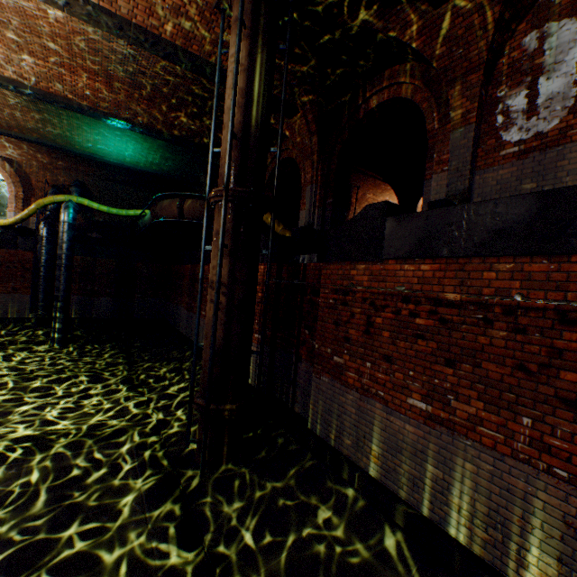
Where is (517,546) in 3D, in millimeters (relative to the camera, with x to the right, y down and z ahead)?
(2485, 2798, 3125)

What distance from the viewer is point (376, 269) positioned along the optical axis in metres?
4.94

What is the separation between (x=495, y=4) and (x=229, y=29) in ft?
17.9

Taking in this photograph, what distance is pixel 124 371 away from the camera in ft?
36.7

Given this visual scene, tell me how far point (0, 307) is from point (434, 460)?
20.1 meters

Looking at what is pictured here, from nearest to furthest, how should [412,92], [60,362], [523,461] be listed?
[523,461], [412,92], [60,362]

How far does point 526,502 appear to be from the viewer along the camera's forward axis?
10.1 feet

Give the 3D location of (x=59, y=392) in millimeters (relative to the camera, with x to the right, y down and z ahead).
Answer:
(-7365, 3356, 9297)

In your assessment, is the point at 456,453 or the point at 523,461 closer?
the point at 523,461

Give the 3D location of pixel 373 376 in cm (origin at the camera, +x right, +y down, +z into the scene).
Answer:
(143, 147, 484)

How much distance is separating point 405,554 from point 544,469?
2.06 meters

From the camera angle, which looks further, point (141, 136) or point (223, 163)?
point (141, 136)

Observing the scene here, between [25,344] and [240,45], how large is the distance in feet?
52.1

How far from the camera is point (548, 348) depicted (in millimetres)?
3021

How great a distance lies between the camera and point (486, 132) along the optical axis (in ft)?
18.7

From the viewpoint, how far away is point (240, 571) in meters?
3.81

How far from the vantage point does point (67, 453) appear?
20.2 ft

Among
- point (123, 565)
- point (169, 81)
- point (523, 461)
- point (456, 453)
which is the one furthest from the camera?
point (169, 81)

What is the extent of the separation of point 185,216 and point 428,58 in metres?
9.25

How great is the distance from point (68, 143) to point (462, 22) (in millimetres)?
16167

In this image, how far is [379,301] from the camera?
191 inches

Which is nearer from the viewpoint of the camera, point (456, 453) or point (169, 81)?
point (456, 453)

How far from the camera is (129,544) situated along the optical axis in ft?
14.1
